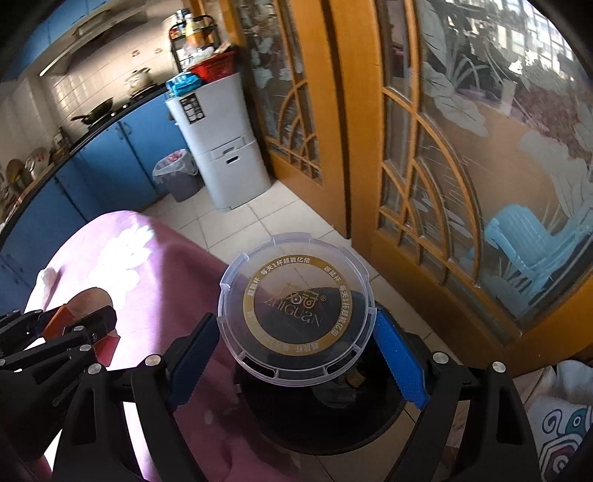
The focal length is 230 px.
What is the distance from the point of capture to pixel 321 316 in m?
0.110

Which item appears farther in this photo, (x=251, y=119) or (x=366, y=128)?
(x=251, y=119)

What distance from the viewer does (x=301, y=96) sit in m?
0.647

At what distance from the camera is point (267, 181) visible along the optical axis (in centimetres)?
127.6

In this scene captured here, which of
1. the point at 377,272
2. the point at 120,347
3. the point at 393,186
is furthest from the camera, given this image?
the point at 377,272

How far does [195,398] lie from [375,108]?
593mm

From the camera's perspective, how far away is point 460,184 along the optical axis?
33.6 cm

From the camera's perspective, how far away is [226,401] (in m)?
0.201

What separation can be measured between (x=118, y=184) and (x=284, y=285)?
5.913 feet

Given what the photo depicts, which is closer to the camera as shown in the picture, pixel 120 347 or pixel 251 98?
pixel 120 347

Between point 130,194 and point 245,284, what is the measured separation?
1.805 m

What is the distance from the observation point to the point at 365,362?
39.8 cm

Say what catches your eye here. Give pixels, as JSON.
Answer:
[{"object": "patterned cushion", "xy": [556, 426]}, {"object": "gold ring", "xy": [296, 307]}, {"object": "black bin", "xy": [326, 415]}]

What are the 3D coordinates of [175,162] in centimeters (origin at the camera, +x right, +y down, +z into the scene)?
(-77.2, -56.7, 123.1)

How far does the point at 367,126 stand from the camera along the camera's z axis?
0.481 metres

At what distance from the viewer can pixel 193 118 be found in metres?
0.814

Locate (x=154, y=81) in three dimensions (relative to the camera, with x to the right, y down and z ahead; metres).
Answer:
(-1.242, -1.486, 1.274)

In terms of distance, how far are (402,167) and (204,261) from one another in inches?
18.74
